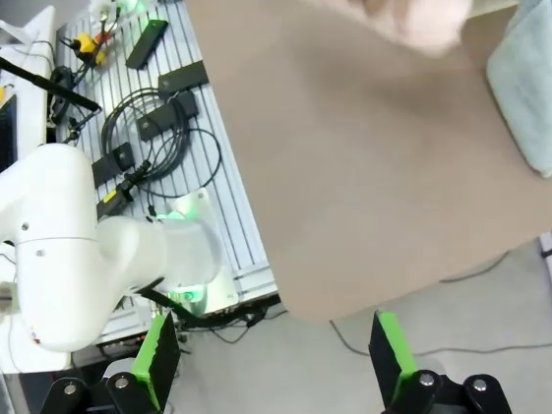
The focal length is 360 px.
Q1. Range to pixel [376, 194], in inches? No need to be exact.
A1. About 19 in.

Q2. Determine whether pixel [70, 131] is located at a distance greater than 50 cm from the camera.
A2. Yes.

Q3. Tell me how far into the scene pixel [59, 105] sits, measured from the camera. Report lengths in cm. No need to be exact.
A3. About 85 cm.

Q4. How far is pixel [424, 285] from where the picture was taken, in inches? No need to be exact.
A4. About 18 in.

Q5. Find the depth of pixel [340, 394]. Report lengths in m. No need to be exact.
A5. About 1.28 m.

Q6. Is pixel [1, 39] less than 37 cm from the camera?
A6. No.

